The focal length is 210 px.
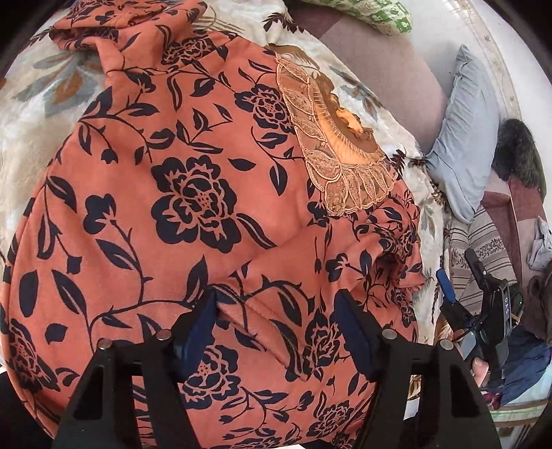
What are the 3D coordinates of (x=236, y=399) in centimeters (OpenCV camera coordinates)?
(-3.1, 12.7, 12.9)

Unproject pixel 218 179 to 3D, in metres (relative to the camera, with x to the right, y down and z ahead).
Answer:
(-0.044, -0.044, 0.155)

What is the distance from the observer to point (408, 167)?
43.2cm

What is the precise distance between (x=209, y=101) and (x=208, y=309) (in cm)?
17.5

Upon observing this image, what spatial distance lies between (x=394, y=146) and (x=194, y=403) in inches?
20.14

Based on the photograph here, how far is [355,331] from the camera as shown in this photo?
8.3 cm

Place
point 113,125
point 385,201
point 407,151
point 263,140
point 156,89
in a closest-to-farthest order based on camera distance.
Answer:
1. point 113,125
2. point 156,89
3. point 263,140
4. point 385,201
5. point 407,151

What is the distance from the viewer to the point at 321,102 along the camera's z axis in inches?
9.48

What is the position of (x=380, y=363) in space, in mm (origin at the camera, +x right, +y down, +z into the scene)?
(40, 48, 63)

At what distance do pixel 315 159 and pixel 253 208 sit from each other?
106mm

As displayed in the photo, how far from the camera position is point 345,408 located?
195 millimetres

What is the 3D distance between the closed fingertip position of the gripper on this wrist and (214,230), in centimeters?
5.8

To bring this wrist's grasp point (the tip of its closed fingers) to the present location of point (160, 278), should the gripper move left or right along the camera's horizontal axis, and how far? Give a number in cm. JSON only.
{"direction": "left", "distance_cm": 7.0}

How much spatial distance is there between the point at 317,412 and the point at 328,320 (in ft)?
0.40

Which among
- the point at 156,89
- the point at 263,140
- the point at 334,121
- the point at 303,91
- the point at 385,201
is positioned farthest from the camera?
the point at 385,201

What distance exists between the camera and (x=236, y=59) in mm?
178

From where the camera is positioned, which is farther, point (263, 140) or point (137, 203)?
point (263, 140)

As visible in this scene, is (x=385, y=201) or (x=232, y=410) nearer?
(x=232, y=410)

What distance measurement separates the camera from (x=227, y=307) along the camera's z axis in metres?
0.11

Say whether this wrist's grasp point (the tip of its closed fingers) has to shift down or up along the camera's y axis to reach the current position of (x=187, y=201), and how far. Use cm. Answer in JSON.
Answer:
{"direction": "up", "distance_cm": 5.9}

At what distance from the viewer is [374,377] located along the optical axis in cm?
6.2

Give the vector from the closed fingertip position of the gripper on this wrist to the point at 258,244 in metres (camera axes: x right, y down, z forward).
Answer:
(-0.012, -0.029, 0.031)

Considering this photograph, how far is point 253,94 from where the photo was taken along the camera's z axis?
0.610ft

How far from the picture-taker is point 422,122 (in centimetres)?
43.9

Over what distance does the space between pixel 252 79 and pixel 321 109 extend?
10.4 cm

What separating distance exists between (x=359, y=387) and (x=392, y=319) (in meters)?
0.10

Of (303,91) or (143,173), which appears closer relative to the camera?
(143,173)
